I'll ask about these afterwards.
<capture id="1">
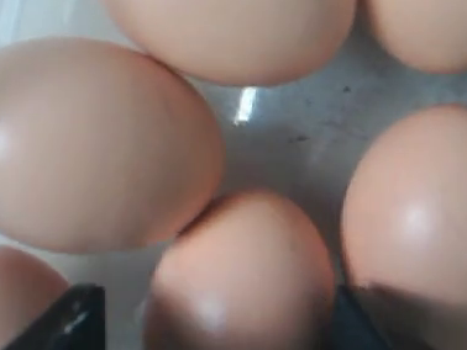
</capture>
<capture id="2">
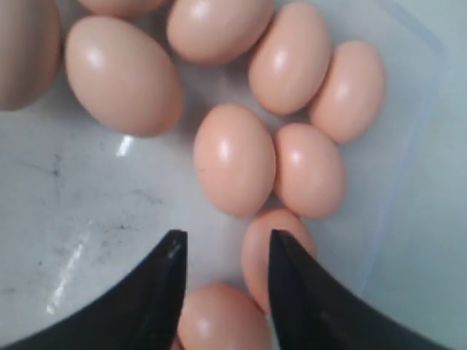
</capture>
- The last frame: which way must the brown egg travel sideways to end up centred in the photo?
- Left.
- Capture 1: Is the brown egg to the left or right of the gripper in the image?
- Left.
